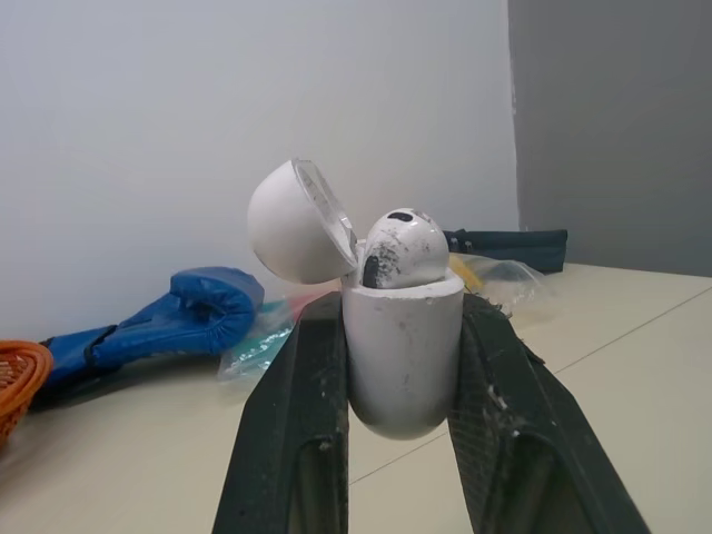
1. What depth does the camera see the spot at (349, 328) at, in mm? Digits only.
74
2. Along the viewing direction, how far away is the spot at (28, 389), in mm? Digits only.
340
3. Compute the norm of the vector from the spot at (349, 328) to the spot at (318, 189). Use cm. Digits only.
2.4
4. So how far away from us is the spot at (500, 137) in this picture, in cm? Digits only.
86.5
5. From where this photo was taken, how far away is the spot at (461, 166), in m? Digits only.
0.821
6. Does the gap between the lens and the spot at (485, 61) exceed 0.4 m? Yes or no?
yes
